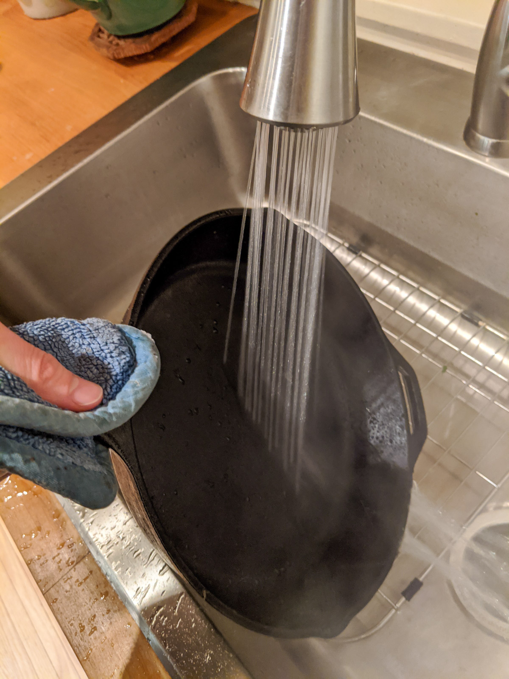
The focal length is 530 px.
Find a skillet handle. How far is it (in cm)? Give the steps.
Pixel: (411, 407)
Edge pixels: (391, 345), (412, 470)
Apparent size = sqrt((412 - 391)^2 + (470 - 345)^2) = 127 px
Real size: about 9.1 cm
Depth = focal length * real size / apparent size = 530 * 9.1 / 127 = 38.0 cm
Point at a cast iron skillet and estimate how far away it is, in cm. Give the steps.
Pixel: (234, 465)
Edge pixels: (193, 224), (332, 635)
Apparent size = sqrt((332 - 193)^2 + (635 - 224)^2) = 434 px
Real size: about 29.9 cm
Depth = focal length * real size / apparent size = 530 * 29.9 / 434 = 36.5 cm
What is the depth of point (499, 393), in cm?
41.1
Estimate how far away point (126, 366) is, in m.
0.28
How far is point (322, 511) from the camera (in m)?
0.37
